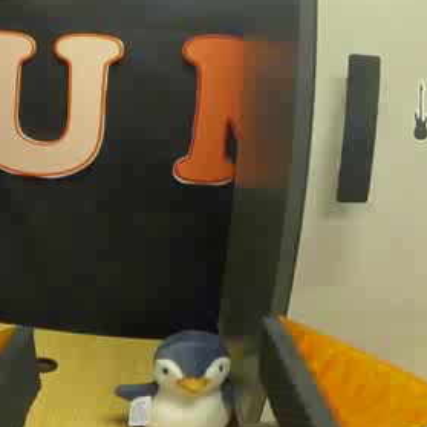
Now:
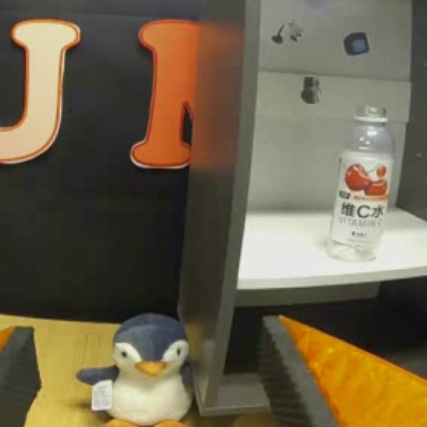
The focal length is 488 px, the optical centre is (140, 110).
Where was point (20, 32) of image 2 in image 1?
[63, 46]
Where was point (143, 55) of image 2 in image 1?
[187, 70]
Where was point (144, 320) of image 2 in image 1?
[186, 337]
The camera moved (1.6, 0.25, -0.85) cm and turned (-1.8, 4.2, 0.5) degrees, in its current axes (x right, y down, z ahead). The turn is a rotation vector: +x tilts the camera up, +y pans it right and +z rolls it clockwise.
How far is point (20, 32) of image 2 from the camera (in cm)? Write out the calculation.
Same point in image 1: (63, 46)
Lens distortion: too large to triangulate
Depth: about 92.4 cm
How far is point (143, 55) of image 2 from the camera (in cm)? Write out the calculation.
Same point in image 1: (187, 70)
Lens distortion: too large to triangulate
Depth: about 92.2 cm
